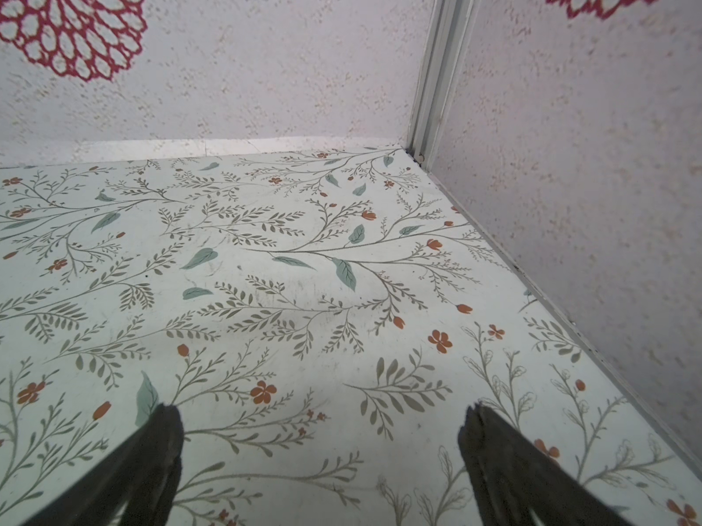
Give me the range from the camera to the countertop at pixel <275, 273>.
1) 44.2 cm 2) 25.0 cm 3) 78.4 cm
2
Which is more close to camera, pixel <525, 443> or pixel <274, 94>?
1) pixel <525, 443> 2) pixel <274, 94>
1
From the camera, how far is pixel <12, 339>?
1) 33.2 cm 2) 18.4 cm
2
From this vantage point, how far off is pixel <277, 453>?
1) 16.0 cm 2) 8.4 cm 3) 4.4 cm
1
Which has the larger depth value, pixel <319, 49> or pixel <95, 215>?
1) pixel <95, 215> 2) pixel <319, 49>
2
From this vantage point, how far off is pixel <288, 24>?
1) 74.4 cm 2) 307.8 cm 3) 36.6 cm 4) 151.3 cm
3
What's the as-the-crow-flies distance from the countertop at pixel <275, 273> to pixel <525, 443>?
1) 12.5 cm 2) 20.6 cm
2
